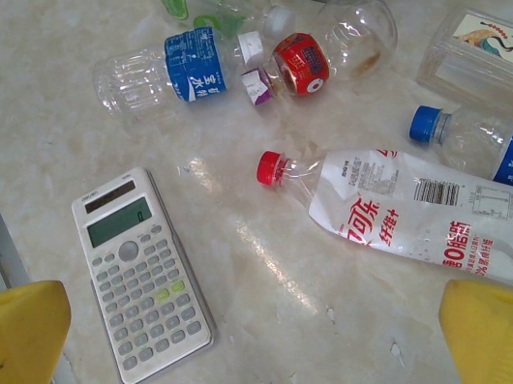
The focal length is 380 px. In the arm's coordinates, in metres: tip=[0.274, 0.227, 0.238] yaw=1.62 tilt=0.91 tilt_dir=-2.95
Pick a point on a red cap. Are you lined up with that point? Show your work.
Red cap: at (270, 161)
Where the gripper would land if lowered straight down: (305, 324)
Offset right in the picture ~ -0.019 m
Offset up in the picture ~ 0.125 m
Picture right, in the arm's axes = (cos(yaw), sin(yaw)) = (cos(1.62), sin(1.62)) = (-0.049, 0.999)
Picture up, in the arm's axes = (-sin(yaw), cos(yaw)) = (-0.999, -0.049)
Move = offset right * picture right + offset up * picture up = -0.019 * (-0.049, 0.999) + 0.125 * (-0.999, -0.049) = (-0.124, -0.025) m
New position = tip + move = (0.274, 0.227) + (-0.124, -0.025) = (0.150, 0.202) m
Length of the move = sqrt((-0.124)**2 + (-0.025)**2) = 0.126 m
Lined up (within 0.02 m)? 0.126 >= 0.02, so no
